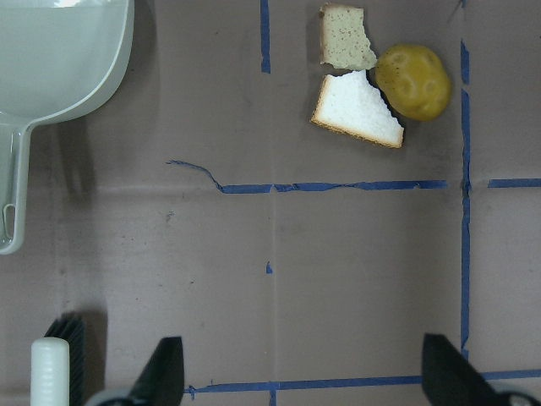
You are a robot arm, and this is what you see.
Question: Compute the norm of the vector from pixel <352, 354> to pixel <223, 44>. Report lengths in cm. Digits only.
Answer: 39.9

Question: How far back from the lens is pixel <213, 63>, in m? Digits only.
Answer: 0.455

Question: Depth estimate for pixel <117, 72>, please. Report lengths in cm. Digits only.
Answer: 41.8

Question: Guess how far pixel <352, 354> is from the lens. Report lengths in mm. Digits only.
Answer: 478

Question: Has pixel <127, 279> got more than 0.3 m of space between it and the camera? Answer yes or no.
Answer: Yes

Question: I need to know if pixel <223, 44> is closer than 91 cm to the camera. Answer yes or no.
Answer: Yes

